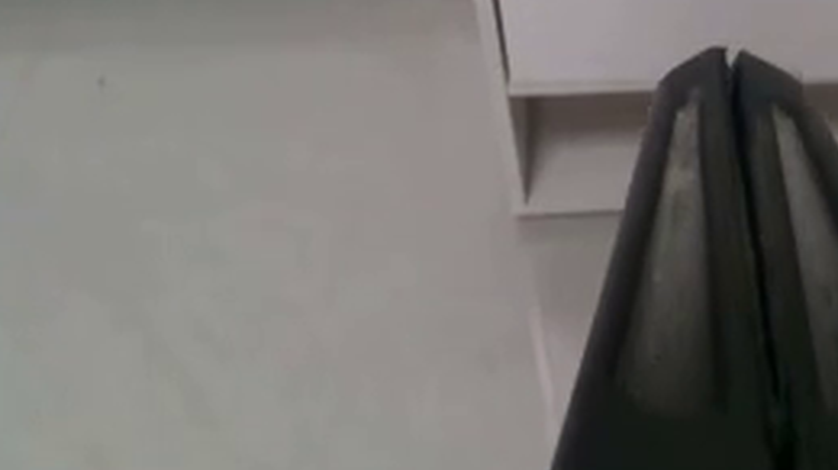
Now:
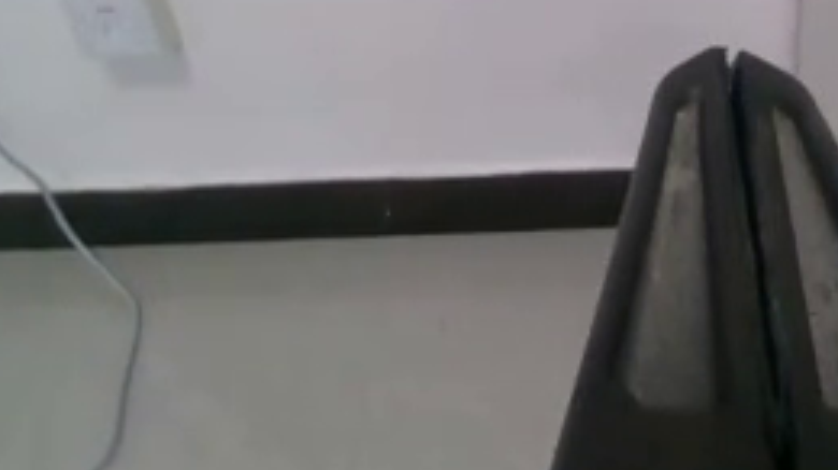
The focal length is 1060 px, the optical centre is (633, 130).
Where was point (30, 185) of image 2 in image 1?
out of view
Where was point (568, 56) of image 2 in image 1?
out of view
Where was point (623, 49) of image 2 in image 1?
out of view
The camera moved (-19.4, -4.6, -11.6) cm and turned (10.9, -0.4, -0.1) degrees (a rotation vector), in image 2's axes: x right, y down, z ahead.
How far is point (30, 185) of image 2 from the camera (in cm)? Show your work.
Same point in image 1: out of view, so can't triangulate
Depth by eye ≈ 78.2 cm
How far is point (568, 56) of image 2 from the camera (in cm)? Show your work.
Same point in image 1: out of view, so can't triangulate
Depth by eye ≈ 74.9 cm
